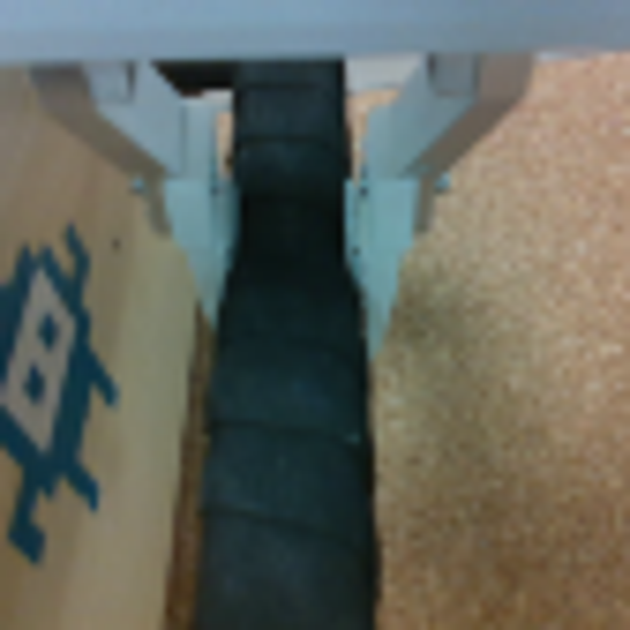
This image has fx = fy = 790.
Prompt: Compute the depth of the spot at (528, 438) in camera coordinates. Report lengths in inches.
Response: 11.9 inches

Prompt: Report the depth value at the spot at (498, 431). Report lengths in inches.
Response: 12.0 inches

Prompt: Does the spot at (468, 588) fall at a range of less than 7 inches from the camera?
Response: no

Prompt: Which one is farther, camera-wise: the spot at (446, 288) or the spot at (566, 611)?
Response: the spot at (446, 288)

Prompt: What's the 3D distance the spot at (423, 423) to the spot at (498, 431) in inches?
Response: 1.1 inches

